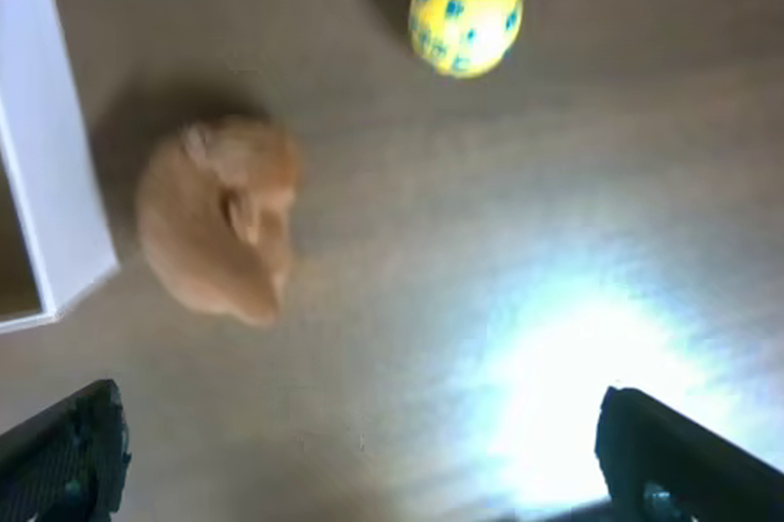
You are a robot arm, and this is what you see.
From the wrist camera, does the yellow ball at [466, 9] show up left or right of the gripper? right
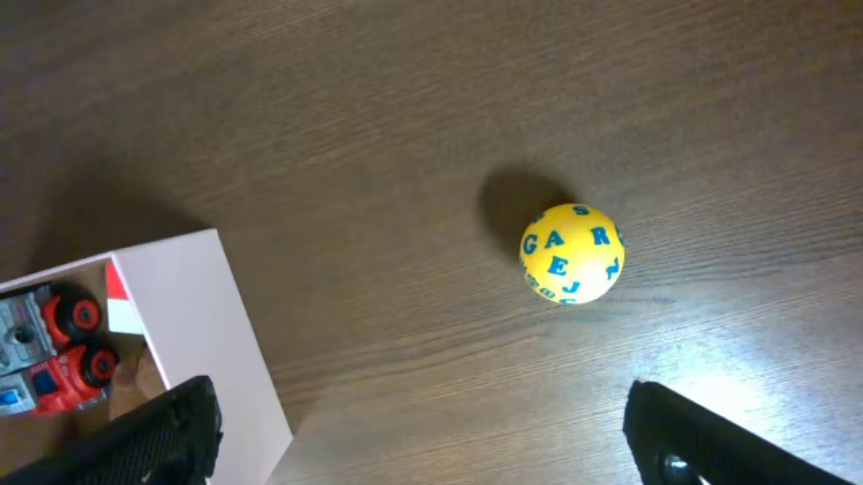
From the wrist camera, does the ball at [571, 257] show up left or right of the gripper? right
